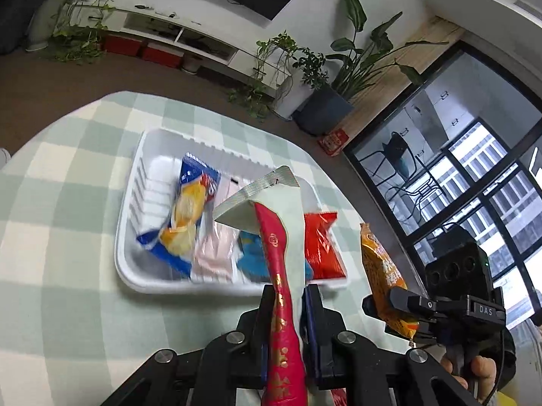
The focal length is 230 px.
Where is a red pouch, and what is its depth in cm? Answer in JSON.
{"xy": [319, 253], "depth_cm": 29.7}
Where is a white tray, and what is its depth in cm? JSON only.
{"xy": [161, 149], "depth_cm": 28.3}
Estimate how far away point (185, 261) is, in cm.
20.6
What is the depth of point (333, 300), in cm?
34.5
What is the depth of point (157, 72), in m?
1.292
